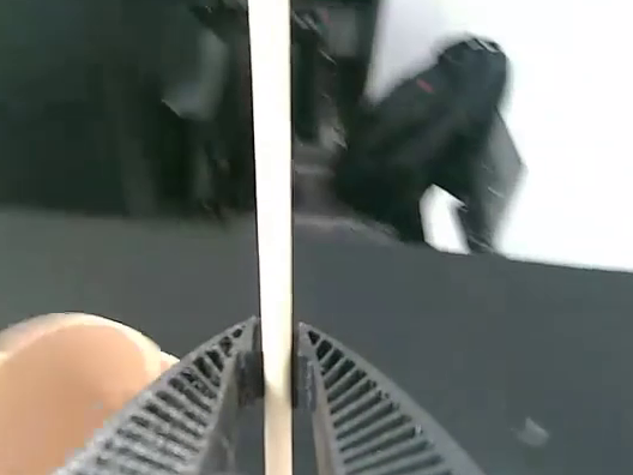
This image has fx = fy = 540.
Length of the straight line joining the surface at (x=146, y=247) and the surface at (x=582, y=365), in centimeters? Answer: 37.0 centimeters
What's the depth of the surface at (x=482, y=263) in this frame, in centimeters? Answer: 48.2 centimeters
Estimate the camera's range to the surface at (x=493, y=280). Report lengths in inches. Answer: 18.5 inches
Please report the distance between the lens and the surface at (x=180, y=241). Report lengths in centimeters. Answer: 49.1 centimeters
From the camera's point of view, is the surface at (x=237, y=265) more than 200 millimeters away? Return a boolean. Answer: True
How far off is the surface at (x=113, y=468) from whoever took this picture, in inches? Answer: 3.3 inches
